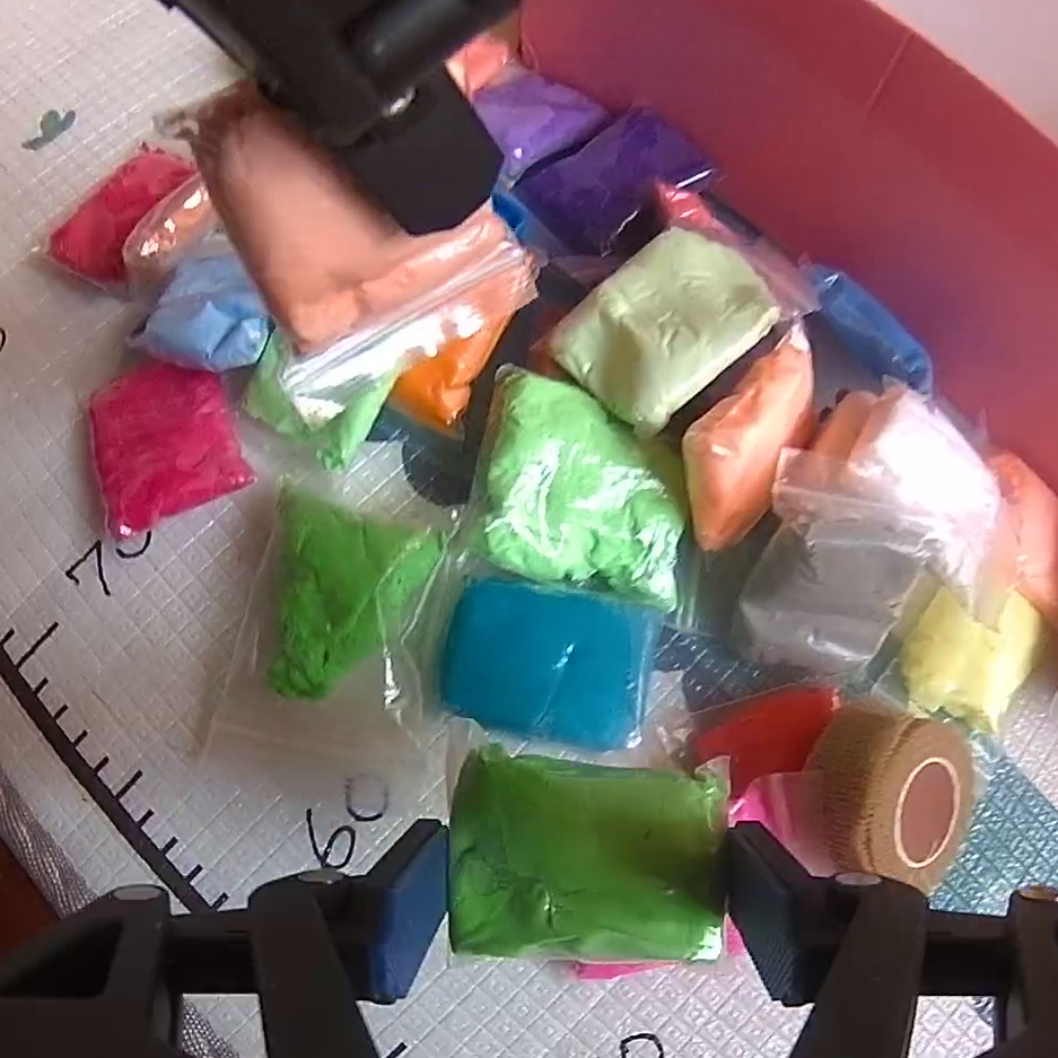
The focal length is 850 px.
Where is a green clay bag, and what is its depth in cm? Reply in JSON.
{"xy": [589, 863], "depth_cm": 13.5}
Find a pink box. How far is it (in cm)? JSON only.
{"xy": [877, 159], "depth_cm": 20.3}
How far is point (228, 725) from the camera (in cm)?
21.2
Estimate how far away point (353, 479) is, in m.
0.23
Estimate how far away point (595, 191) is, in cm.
24.2
